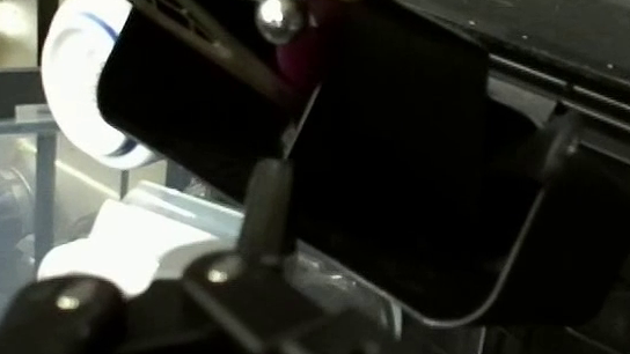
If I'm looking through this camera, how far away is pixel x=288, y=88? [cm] approximately 25.3 cm
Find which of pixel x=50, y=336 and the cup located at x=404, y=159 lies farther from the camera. the cup located at x=404, y=159
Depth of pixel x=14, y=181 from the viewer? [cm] approximately 40.2 cm
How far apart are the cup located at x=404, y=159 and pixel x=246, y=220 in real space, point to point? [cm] approximately 9.6 cm
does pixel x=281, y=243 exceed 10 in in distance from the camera no
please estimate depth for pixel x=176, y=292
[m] approximately 0.119 m
